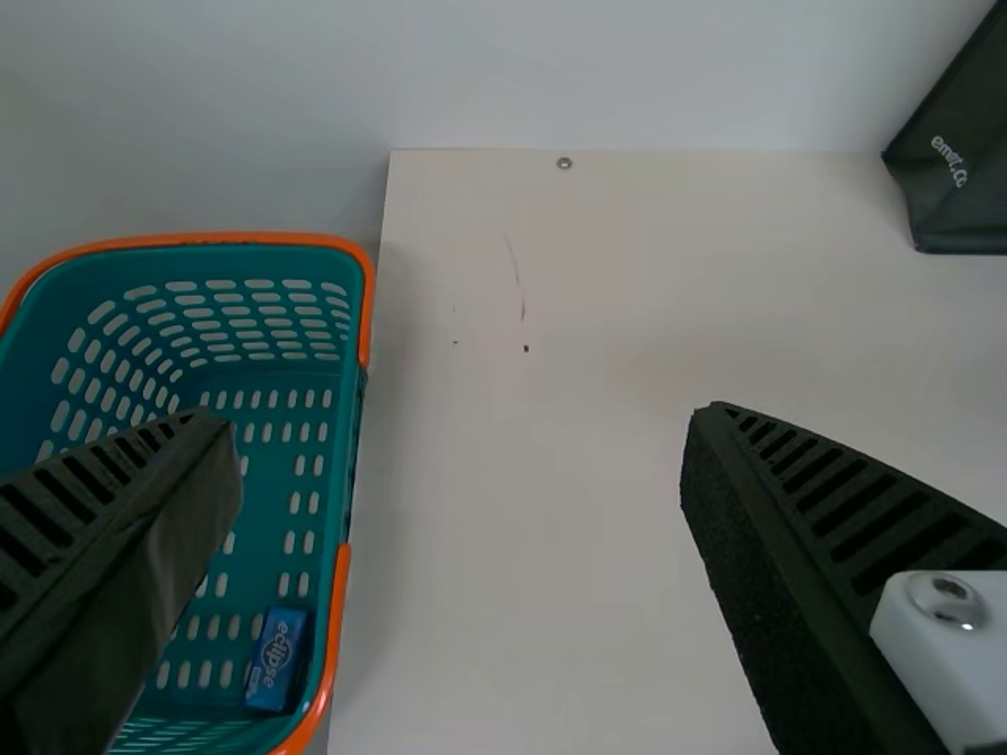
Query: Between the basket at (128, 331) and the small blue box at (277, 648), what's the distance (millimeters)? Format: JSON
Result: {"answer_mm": 307}
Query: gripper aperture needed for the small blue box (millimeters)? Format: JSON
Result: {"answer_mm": 40}
